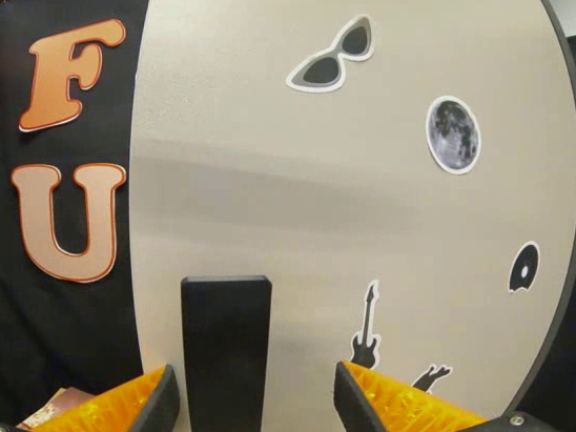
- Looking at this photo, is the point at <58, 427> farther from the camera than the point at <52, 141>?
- No.
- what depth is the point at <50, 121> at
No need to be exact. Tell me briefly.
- Depth: 555 mm.
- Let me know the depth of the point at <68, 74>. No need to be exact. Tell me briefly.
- 557 mm from the camera.
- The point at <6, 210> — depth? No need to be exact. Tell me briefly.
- Depth: 554 mm.
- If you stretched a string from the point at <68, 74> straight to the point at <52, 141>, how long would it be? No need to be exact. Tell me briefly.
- Just about 173 mm.
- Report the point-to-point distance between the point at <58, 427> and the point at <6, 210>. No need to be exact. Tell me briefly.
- Roughly 716 mm in a straight line.
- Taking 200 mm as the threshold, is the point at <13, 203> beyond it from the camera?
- Yes.
